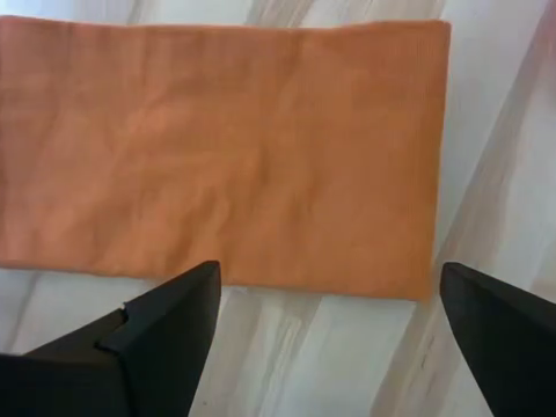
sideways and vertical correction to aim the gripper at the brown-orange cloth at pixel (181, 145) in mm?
Slide 67 mm to the left and 24 mm up.
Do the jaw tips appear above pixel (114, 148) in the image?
No.
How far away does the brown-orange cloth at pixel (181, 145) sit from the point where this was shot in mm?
Somewhere near 182 mm.
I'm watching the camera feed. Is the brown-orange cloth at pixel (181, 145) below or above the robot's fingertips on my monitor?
The brown-orange cloth at pixel (181, 145) appears above the robot's fingertips in the camera image.
